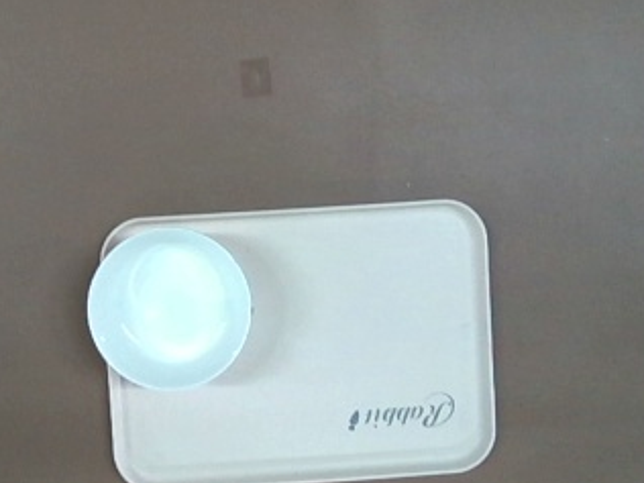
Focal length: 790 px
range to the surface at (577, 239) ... 0.667m
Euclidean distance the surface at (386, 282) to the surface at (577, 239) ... 0.159m
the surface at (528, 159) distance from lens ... 0.657m
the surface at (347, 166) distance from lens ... 0.635m
